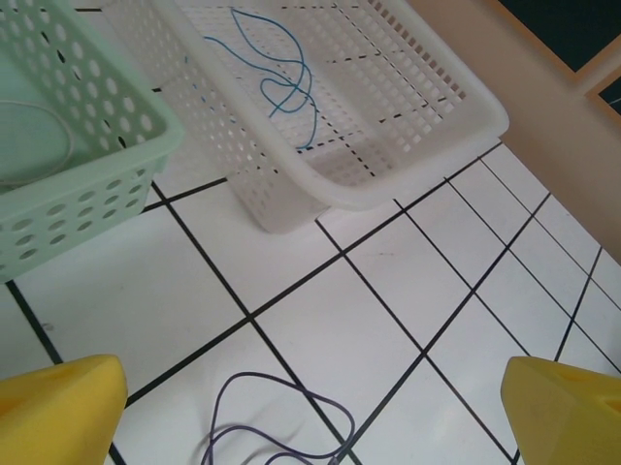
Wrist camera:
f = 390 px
which direction should the robot hand go, and how much, to face the teal basket near (59, 68) straight on
(in centimetres) Round it. Spell it out.
Answer:
sixteen centimetres to the left, then six centimetres up
Relative to where the hand is now, is the white basket near (408, 115) left or right?
Answer:
right
Would a 8 centimetres advance of the TCP along its approach vector fall short of the teal basket near (59, 68)? Reply YES or NO.
Answer:
YES
